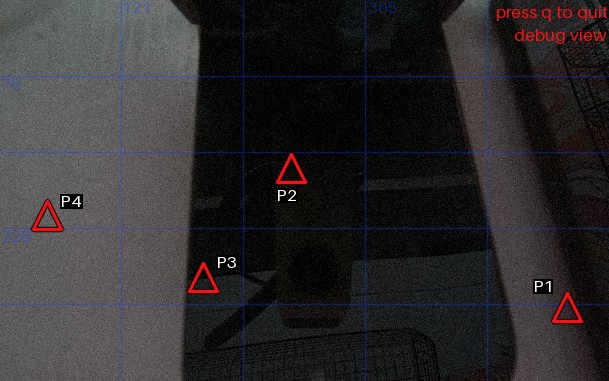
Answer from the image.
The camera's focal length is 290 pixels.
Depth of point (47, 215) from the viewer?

That's 3.2 inches.

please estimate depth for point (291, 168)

Looks like 3.1 inches.

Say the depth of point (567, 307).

Estimated at 2.7 inches.

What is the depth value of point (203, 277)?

Close to 3.0 inches.

